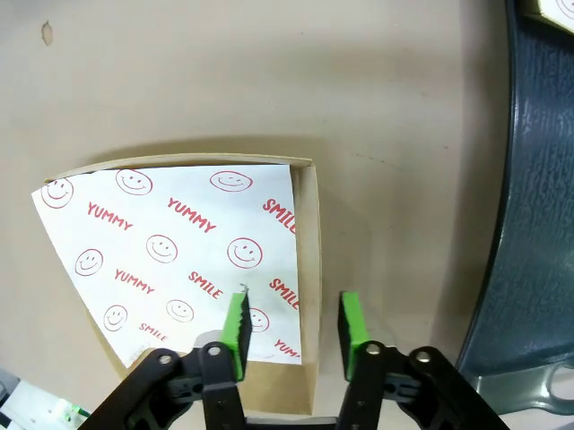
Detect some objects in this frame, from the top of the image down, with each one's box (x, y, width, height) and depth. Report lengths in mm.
1. dark gray plastic tray: [457, 0, 117, 415]; 155 mm
2. brown cardboard box: [49, 153, 272, 262]; 181 mm
3. white printed paper sheet: [32, 165, 268, 201]; 164 mm

